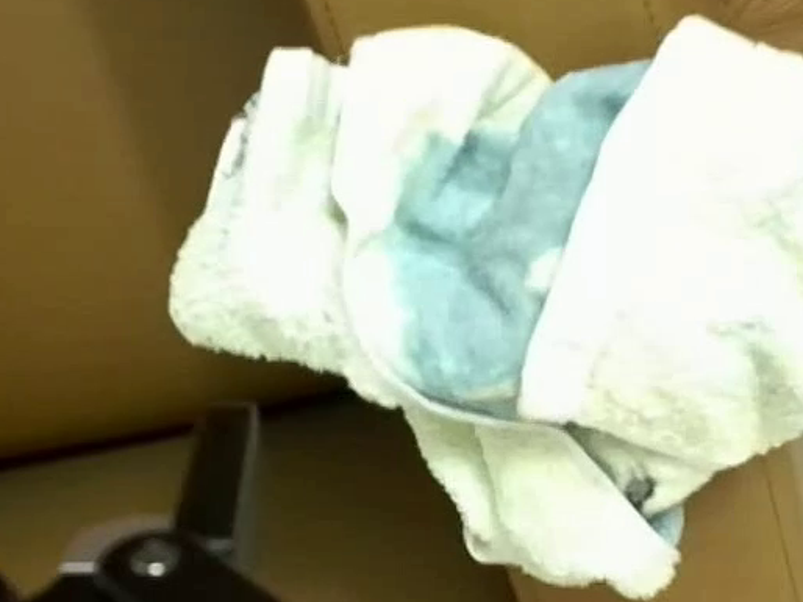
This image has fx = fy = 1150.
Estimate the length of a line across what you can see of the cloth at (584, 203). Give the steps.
Real size ≈ 14.9 cm
Edges: (413, 431), (718, 27)
Apparent size = √((718 − 413)² + (431 − 27)²) = 506 px
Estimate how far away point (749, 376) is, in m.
0.316
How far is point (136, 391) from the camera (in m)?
0.752
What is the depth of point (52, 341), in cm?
72.8
